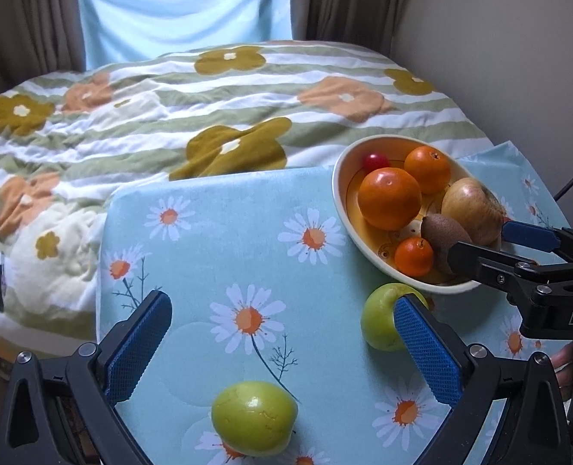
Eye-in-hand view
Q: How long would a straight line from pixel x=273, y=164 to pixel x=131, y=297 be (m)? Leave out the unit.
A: 0.407
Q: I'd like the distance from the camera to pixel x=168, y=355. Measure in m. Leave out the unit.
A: 0.181
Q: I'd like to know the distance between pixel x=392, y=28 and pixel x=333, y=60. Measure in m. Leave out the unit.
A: 0.586
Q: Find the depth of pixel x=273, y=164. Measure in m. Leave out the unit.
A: 0.539
